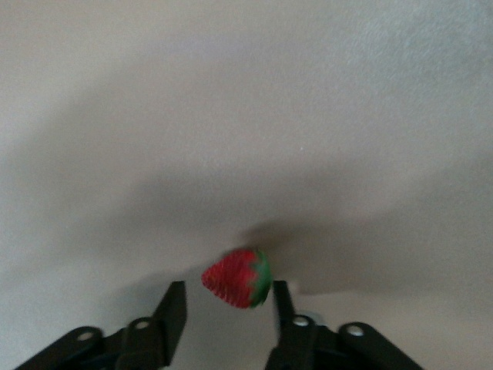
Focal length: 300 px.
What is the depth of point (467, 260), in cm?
14.6
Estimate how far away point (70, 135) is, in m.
0.189
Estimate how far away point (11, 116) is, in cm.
19.8
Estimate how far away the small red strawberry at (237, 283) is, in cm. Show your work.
True size ≈ 3.1 cm
Edge pixels: (219, 297), (267, 262)
Size in the image = √((267 − 219)² + (297 − 262)²) = 59 px
Distance = focal length × true size / size in the image = 300 × 3.1 / 59 = 15.8 cm
